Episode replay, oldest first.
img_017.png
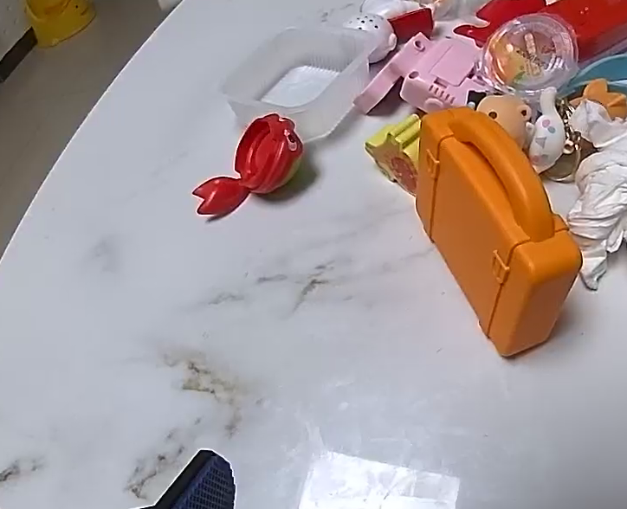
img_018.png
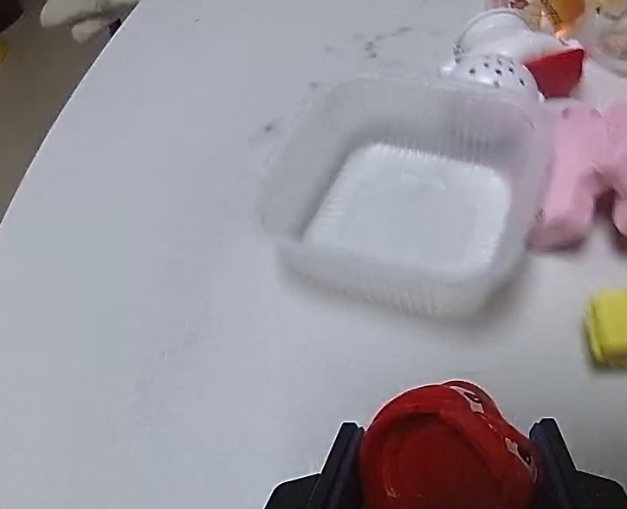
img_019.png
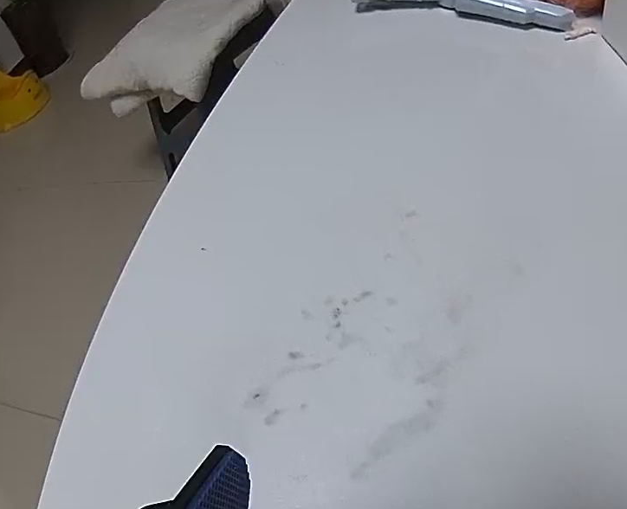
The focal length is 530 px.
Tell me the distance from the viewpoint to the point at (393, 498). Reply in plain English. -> 21.8 cm or so.
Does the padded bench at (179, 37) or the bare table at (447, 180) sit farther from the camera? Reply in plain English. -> I think the padded bench.
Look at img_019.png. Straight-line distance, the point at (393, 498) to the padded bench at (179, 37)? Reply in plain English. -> 117.9 cm or so.
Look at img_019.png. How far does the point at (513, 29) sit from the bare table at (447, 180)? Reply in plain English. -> The distance is about 23.5 cm.
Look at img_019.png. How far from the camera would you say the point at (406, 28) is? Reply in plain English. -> About 48.9 cm.
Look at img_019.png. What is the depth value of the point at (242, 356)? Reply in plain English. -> 28.5 cm from the camera.
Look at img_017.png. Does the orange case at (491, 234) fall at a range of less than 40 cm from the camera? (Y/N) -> Y
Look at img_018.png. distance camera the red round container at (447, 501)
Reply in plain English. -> I'd say 9.2 cm.
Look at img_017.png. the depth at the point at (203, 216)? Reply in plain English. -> 26.9 cm, roughly.
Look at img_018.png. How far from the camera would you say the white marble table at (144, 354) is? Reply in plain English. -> Roughly 15.7 cm from the viewpoint.
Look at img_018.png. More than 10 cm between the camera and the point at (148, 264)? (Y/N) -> Y
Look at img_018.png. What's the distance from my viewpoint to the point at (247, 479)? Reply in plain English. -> Somewhere near 12.9 cm.
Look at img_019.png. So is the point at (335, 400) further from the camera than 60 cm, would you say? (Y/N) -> N
